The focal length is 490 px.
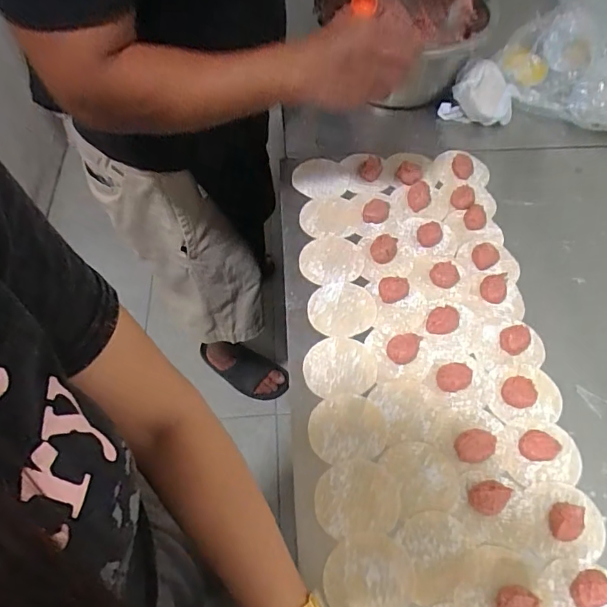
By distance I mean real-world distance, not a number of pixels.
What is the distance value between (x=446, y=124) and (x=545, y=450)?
53.9cm

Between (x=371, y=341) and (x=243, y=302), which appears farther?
(x=243, y=302)

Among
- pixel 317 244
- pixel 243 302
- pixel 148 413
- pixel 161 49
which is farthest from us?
pixel 243 302

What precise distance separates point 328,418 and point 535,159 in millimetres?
516

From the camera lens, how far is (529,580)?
1.445 feet

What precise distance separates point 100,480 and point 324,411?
1.186 ft

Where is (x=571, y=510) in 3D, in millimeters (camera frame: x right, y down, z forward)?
(263, 203, 459)

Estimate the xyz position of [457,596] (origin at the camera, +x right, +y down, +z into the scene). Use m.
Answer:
(0.143, 0.272, 0.435)

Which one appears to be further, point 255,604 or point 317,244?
point 317,244

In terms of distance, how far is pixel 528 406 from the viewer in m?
0.533

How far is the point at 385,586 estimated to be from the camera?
44.2 cm

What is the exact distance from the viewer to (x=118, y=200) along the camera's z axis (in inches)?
34.06

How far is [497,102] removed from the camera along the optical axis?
2.505 ft

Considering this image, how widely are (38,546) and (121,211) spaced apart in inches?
31.02

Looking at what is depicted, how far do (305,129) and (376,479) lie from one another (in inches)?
20.66

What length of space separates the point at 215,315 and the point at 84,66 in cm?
58.0

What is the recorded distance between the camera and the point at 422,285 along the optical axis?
2.069 feet

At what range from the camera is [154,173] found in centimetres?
77.4

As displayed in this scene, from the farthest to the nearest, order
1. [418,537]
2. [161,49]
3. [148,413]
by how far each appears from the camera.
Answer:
[161,49]
[418,537]
[148,413]

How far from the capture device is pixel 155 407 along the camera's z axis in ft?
1.058

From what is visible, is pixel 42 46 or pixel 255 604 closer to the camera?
pixel 255 604

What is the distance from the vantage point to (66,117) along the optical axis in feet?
2.549

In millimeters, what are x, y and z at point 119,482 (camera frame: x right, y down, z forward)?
(-79, 77, 210)
